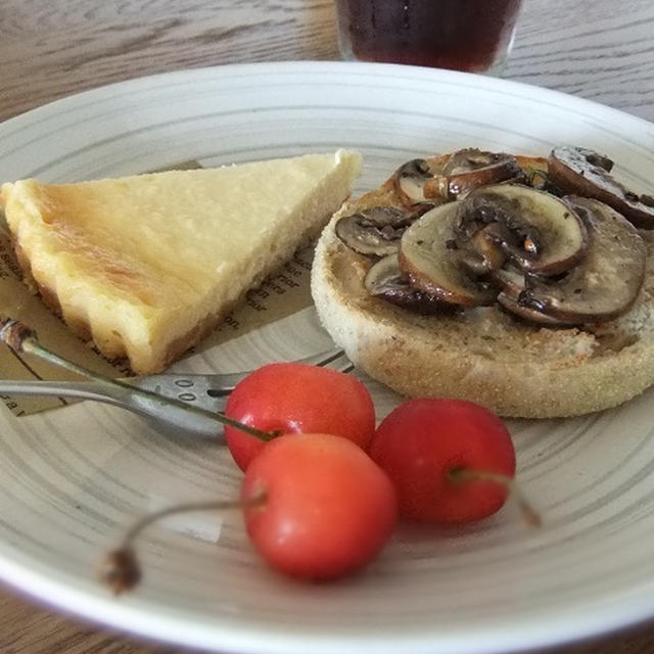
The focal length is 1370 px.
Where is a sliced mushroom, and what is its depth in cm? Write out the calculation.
Pixel: (588, 277)
Edges: (523, 316), (640, 237)
Size in pixels = √((640 - 523)² + (316 - 237)²) = 141 px
Physical size ≈ 2.8 cm
Depth = focal length · physical size / size in pixels = 1370 · 2.8 / 141 = 27.2 cm
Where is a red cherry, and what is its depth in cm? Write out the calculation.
Pixel: (317, 506)
Edges: (245, 473), (388, 536)
Size in pixels = √((388 - 245)² + (536 - 473)²) = 156 px
Physical size ≈ 2.5 cm
Depth = focal length · physical size / size in pixels = 1370 · 2.5 / 156 = 22.0 cm
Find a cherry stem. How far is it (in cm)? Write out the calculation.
Pixel: (125, 553)
Edges: (100, 575), (264, 492)
Size in pixels = √((264 - 100)² + (575 - 492)²) = 184 px
Physical size ≈ 2.6 cm
Depth = focal length · physical size / size in pixels = 1370 · 2.6 / 184 = 19.4 cm
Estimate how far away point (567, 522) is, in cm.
24.5
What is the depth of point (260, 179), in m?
0.34
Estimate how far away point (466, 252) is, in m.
0.28
